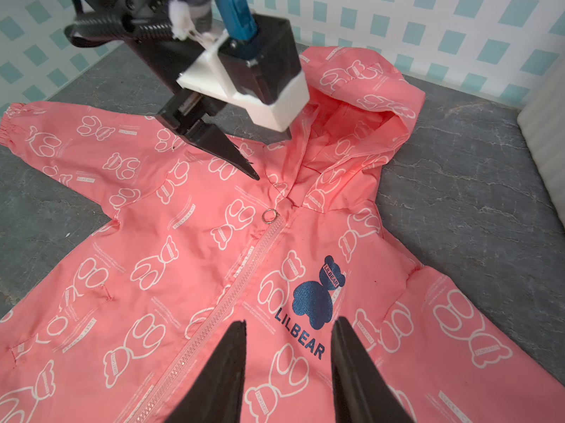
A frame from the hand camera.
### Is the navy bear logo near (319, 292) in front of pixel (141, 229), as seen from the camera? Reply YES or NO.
YES

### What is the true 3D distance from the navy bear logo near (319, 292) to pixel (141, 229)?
around 9.7 inches

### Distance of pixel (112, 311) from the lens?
around 11.0 inches

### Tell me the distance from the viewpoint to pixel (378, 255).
around 9.9 inches

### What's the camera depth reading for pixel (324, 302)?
around 10.1 inches

